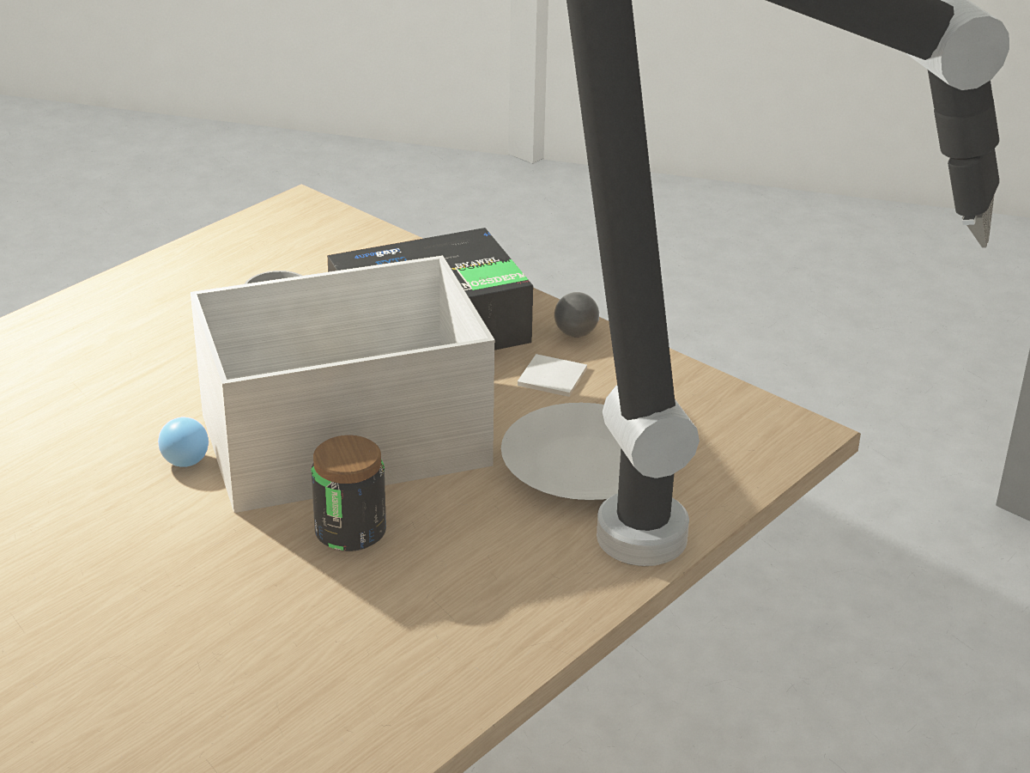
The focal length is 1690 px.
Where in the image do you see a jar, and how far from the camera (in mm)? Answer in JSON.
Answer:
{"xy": [348, 493], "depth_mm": 1760}

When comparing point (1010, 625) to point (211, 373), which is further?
point (1010, 625)

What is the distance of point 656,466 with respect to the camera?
5.679 ft

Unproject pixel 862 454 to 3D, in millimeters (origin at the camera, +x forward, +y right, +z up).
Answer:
(3388, 696, -137)

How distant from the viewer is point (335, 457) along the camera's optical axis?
177.3 cm

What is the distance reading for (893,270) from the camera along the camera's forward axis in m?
4.029

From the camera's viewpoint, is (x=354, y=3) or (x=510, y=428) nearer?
(x=510, y=428)

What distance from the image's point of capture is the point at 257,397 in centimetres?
179.2

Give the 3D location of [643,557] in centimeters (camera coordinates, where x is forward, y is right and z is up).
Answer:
(178.6, 13.6, -18.1)

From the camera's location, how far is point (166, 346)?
7.050 feet

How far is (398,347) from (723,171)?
249.8 centimetres

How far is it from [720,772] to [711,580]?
0.472m

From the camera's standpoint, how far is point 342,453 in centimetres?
177.9

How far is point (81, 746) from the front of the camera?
1.563 m

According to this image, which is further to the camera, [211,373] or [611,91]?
[211,373]

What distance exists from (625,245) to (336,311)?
0.516 m

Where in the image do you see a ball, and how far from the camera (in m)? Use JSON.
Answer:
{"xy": [183, 441], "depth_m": 1.897}

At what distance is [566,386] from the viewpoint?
2.075m

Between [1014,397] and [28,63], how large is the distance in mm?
2825
